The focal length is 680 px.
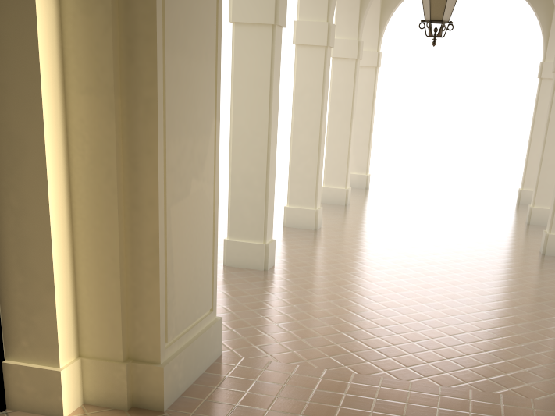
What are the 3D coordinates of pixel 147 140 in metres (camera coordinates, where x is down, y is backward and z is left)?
(-0.50, -5.54, 1.00)

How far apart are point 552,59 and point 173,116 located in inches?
671

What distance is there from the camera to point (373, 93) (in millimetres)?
21573

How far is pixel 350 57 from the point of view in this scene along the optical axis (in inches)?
699

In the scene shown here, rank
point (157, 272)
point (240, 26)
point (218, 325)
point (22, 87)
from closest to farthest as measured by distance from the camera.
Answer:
point (22, 87) → point (157, 272) → point (218, 325) → point (240, 26)

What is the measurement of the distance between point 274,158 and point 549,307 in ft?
15.5

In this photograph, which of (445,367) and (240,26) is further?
(240,26)

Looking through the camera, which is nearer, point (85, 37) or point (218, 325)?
point (85, 37)

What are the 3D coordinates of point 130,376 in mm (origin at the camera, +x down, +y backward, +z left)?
(1441, -5828, 1274)

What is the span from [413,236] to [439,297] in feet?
15.3

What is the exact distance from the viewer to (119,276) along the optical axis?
18.6 ft

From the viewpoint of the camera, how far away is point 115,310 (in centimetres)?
572

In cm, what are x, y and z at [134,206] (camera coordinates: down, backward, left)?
(0, -565, 114)

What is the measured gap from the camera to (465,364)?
7.27 meters

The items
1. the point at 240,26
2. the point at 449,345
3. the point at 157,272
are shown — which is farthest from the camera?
the point at 240,26

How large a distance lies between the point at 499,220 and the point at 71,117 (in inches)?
547

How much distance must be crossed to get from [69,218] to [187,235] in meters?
1.04

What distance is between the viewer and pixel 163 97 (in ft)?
18.4

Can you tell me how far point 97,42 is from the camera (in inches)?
213

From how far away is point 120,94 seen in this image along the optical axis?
5542 millimetres

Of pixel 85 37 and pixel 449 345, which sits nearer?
pixel 85 37

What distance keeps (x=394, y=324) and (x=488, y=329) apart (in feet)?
4.00

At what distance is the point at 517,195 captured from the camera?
74.8ft
